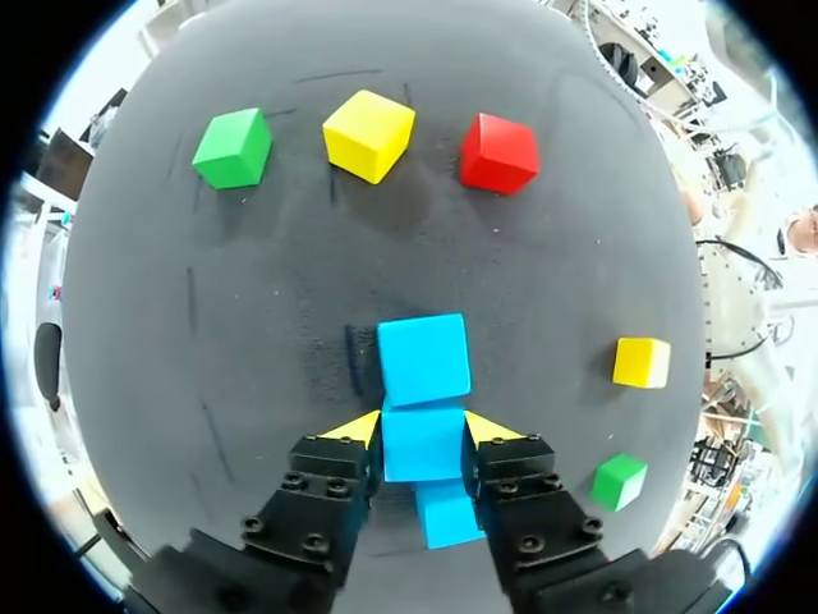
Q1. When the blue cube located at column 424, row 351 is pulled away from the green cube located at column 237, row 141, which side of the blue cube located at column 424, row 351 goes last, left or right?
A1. left

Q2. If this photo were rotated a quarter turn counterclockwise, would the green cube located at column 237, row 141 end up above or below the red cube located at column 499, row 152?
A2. below

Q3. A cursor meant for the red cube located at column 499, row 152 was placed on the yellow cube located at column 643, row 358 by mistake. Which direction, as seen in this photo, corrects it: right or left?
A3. left

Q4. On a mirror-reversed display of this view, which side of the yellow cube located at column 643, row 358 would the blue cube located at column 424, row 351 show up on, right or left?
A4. right

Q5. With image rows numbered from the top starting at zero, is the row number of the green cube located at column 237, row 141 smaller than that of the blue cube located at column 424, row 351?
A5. yes

